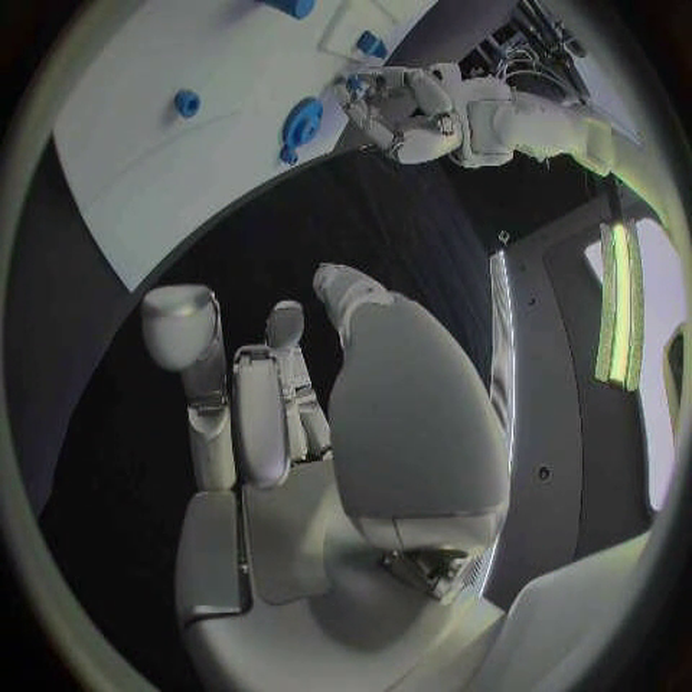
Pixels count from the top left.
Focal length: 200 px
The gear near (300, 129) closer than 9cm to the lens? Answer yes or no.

no

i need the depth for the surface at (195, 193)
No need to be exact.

I'd estimate 14cm.

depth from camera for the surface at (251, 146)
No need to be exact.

About 15cm.

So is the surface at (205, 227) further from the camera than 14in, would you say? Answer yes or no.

no

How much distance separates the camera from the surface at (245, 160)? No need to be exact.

Around 16cm.

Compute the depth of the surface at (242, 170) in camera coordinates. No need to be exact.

I'd say 17cm.

